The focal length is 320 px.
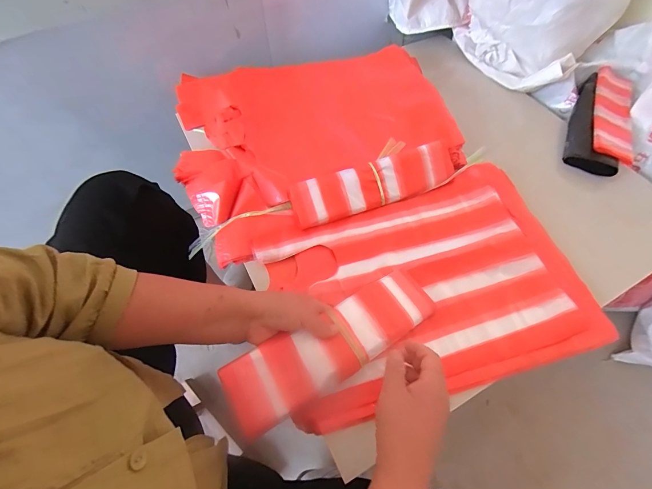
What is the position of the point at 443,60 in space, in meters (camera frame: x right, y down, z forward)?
(0.327, -0.513, 0.891)

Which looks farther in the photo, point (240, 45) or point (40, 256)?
point (240, 45)

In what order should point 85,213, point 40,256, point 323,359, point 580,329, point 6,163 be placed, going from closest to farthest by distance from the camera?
1. point 40,256
2. point 323,359
3. point 580,329
4. point 85,213
5. point 6,163

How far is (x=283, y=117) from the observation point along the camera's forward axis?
64.3cm

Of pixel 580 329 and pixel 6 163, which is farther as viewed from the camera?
pixel 6 163

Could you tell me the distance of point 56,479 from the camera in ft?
0.718

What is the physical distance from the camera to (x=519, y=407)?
0.786 m

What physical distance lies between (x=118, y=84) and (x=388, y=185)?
66.9 cm

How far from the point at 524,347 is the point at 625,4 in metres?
0.810

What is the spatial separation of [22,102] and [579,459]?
1447 mm

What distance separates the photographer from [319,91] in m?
0.670

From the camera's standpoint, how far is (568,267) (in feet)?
1.698

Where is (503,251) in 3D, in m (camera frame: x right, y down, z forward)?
(0.297, 0.012, 0.534)

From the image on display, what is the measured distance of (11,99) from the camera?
2.153 feet

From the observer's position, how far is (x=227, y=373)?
368 millimetres

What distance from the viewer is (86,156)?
80.5 cm

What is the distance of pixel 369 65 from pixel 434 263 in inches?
18.03

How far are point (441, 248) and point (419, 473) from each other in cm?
33.5

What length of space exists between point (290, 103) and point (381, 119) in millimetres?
189

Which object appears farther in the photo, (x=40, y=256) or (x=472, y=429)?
(x=472, y=429)

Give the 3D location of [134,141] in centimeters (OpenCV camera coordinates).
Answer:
(-49.6, -26.7, 83.3)

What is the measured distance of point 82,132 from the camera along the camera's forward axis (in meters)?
0.764

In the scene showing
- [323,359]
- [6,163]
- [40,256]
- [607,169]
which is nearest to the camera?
[40,256]
